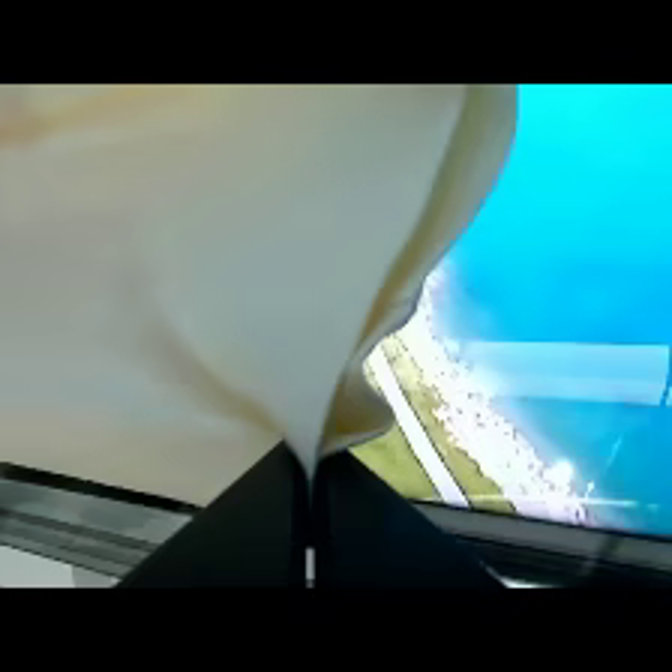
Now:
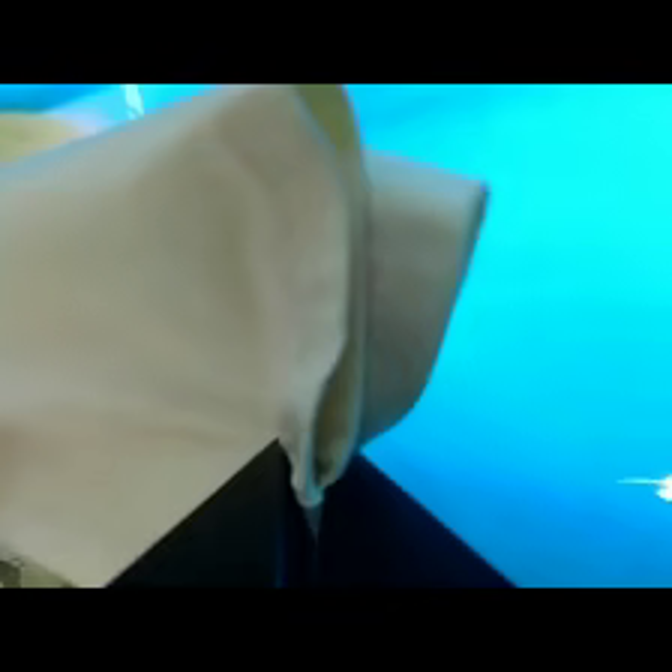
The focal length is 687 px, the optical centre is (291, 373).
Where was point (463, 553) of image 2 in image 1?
on the gripper
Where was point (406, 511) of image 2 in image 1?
on the gripper
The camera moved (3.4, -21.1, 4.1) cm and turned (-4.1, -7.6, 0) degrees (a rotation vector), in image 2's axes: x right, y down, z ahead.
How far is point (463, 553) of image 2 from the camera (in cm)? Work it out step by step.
In image 1: it moves with the camera, so can't triangulate
Depth by eye ~ 10.6 cm
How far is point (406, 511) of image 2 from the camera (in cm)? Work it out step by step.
In image 1: it moves with the camera, so can't triangulate
Depth by eye ~ 12.2 cm
